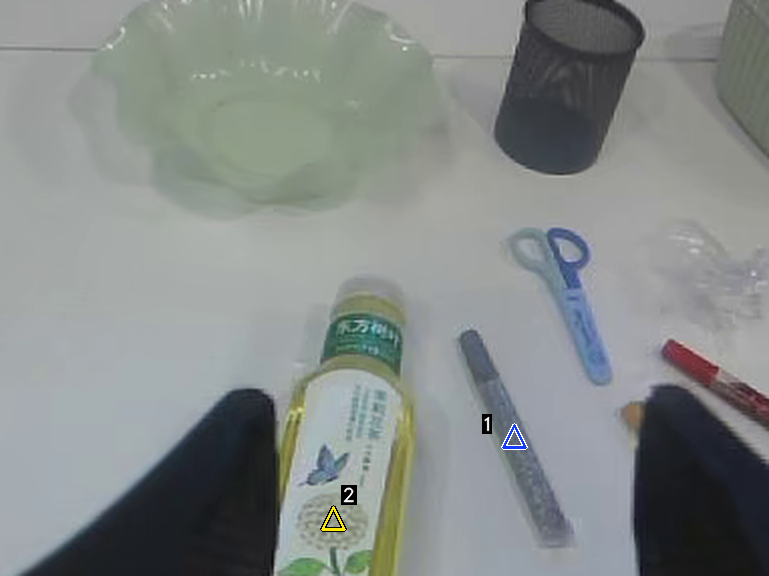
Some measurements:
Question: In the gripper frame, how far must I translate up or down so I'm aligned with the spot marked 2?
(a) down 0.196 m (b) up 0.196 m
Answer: a

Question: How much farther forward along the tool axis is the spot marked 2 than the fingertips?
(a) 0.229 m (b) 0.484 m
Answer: a

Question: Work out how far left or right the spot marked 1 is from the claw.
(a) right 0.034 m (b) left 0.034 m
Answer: a

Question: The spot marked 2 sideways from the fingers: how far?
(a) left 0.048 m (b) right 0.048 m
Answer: a

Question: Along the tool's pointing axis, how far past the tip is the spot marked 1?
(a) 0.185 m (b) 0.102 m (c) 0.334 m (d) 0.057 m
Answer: c

